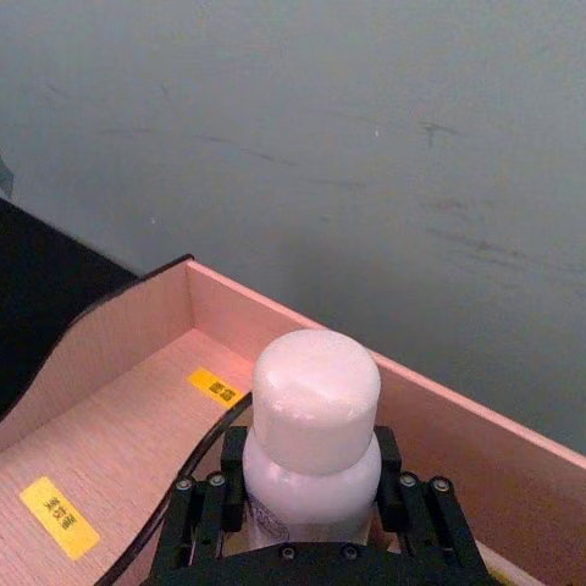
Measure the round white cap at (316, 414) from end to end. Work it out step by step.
True size ≈ 3.8 cm
Endpoints: (316, 330), (316, 474)
Size in pixels = 474 - 330 = 144 px
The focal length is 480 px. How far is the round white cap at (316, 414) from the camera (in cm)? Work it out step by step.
Distance from the camera = focal length * true size / size in pixels = 480 * 3.8 / 144 = 12.7 cm
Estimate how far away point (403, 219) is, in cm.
29.8
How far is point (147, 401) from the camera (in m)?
0.281
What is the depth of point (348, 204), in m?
0.319
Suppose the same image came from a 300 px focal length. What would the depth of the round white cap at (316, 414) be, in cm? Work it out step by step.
Distance from the camera = focal length * true size / size in pixels = 300 * 3.8 / 144 = 7.9 cm
